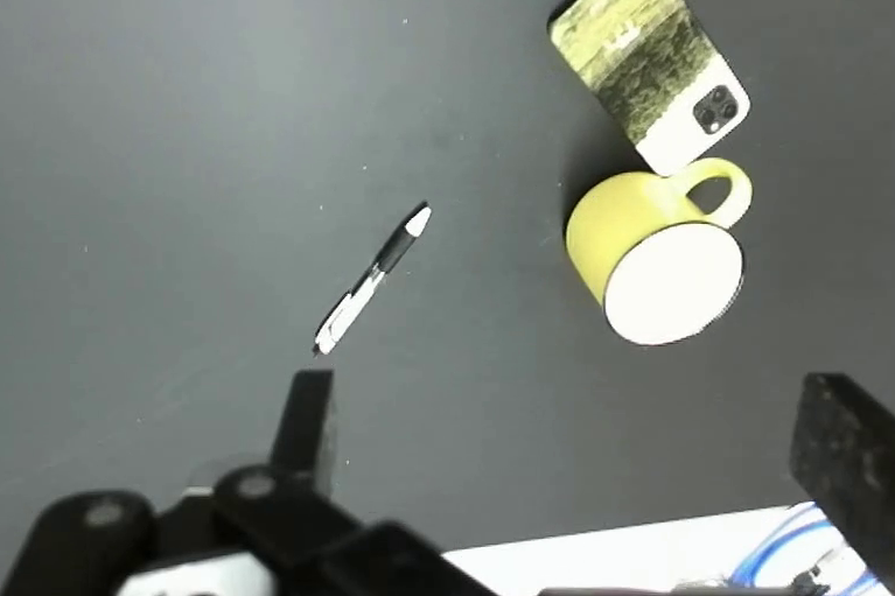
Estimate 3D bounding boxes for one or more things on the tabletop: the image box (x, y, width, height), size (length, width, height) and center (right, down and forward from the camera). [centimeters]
yellow mug: [566, 157, 187, 188], [11.5, 8.8, 8.9], [14.1, -4.0, 58.5] cm

